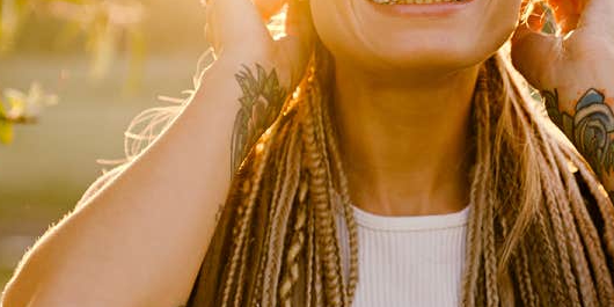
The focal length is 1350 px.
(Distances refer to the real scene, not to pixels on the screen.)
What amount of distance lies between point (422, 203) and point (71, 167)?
2331cm

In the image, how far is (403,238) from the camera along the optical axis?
2283 mm

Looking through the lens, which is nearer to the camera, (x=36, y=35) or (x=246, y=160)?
(x=246, y=160)

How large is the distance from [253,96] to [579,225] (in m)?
0.60

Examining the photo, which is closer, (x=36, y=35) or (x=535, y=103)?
(x=535, y=103)

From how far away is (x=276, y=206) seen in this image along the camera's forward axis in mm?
2266

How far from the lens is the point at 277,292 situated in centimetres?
220

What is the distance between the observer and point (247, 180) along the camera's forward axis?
2.34 metres

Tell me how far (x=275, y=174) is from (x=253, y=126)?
144mm

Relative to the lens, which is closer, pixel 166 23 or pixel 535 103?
pixel 535 103

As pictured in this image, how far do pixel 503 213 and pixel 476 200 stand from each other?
0.06m

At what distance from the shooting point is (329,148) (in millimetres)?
2347

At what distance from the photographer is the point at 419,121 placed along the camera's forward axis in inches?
90.7

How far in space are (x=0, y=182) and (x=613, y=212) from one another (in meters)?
23.1

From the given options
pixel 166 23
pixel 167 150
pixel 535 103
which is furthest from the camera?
pixel 166 23

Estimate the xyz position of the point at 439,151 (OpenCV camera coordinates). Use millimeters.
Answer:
(229, -4, 2347)

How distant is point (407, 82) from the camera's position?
7.37 feet

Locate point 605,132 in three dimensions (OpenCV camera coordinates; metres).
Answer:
(0.49, -0.03, 2.24)

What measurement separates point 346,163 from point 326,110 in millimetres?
101

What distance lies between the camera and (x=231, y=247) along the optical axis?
2260 mm

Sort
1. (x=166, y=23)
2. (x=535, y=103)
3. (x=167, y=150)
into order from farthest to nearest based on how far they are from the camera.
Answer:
(x=166, y=23)
(x=535, y=103)
(x=167, y=150)

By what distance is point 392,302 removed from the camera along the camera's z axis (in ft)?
7.36

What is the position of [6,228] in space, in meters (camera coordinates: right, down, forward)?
(-4.64, 1.16, 20.76)
